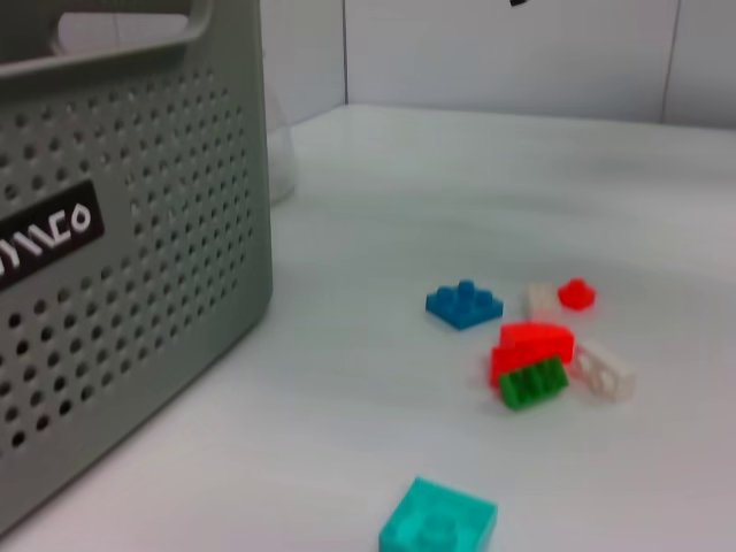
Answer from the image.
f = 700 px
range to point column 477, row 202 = 0.573 m.
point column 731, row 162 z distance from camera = 0.656 m.
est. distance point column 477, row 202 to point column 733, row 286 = 0.206 m.
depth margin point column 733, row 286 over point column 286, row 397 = 0.096 m.
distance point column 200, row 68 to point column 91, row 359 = 0.128 m.
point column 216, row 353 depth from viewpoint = 0.348 m.
